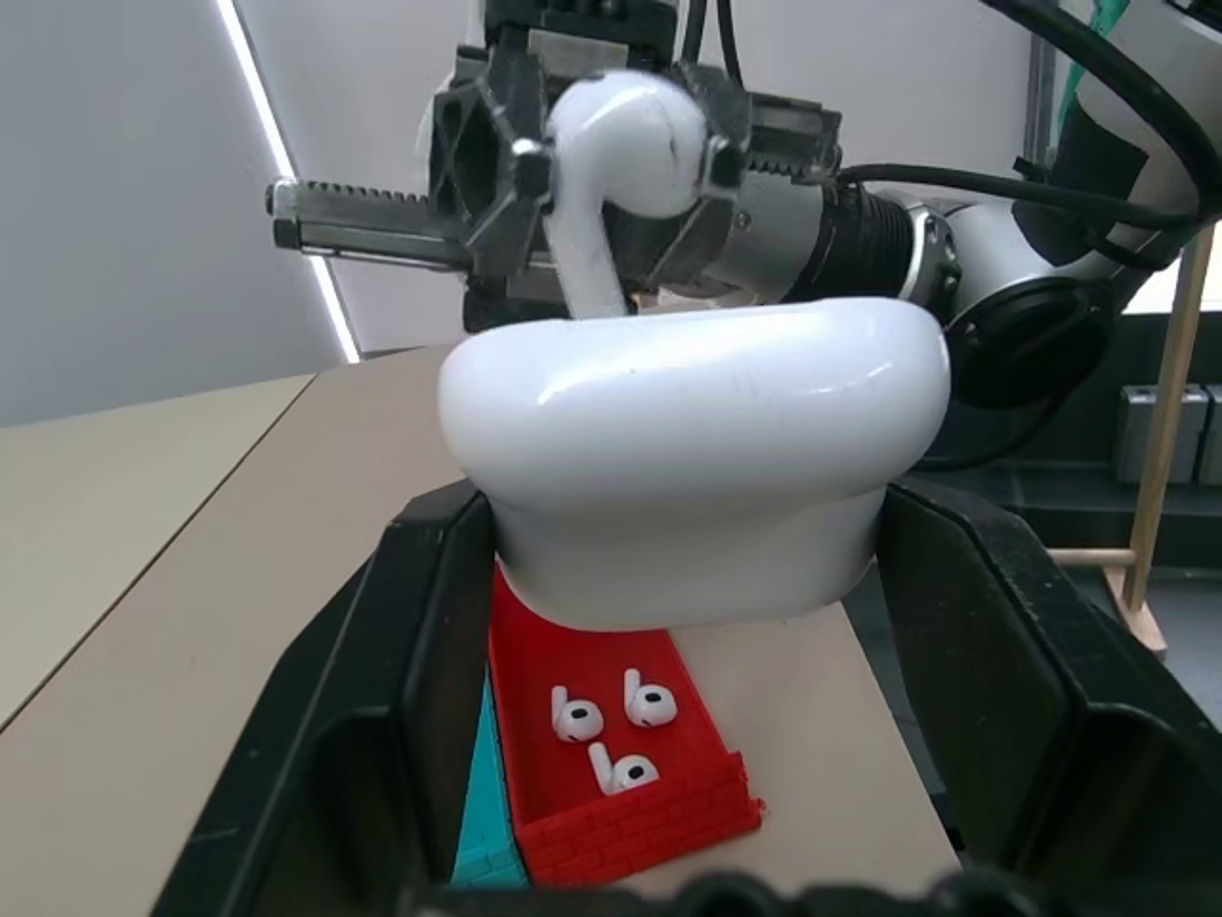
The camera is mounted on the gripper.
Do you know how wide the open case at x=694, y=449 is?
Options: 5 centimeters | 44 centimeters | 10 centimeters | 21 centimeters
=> 5 centimeters
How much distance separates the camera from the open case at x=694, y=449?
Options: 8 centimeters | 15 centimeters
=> 8 centimeters
